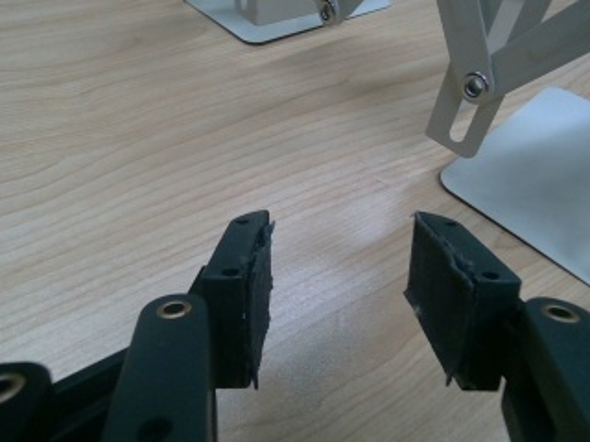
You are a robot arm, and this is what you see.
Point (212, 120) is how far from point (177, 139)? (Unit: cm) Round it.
2 cm.

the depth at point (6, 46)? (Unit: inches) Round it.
9 in.

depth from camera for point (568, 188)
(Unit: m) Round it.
0.19 m.

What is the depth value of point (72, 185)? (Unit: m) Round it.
0.17 m.

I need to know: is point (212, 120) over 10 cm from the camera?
Yes.

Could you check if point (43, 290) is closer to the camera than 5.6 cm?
No.

